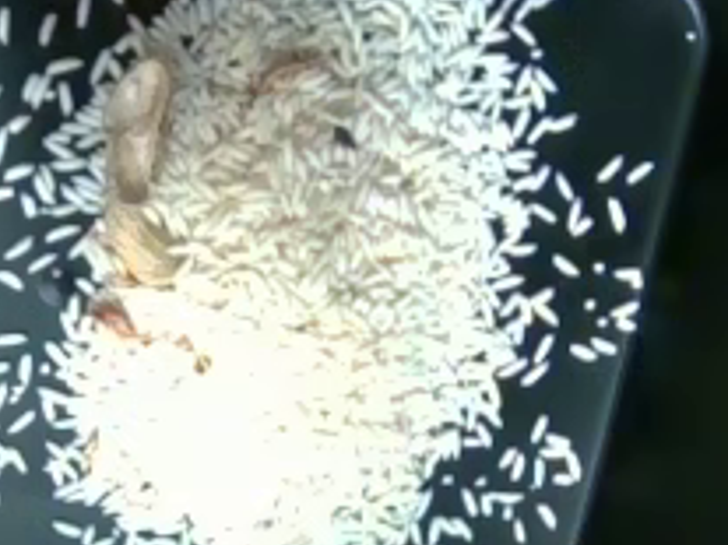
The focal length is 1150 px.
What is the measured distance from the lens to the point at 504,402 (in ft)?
0.835

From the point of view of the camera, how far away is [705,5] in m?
0.255

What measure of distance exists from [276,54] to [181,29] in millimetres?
19

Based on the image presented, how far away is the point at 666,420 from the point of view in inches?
9.98

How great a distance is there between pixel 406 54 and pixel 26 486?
11.5cm

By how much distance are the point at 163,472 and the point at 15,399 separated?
0.034 meters

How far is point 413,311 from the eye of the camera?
24.3 centimetres

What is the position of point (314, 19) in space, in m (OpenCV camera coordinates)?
(-0.011, -0.049, 0.230)

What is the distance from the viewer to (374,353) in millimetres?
241

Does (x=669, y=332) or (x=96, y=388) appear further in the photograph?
(x=669, y=332)

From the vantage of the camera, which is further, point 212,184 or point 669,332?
point 669,332

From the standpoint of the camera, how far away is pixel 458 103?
24.1 centimetres

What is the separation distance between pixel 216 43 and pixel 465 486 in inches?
4.26

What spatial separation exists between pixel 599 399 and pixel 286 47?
0.337 ft

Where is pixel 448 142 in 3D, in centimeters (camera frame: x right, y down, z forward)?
(1.5, -2.6, 24.1)

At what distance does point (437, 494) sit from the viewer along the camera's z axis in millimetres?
253

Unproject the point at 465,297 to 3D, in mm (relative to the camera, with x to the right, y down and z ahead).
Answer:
(20, 6, 247)

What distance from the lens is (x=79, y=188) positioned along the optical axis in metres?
0.219

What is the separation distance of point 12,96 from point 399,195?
0.079m

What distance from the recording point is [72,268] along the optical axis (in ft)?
0.724
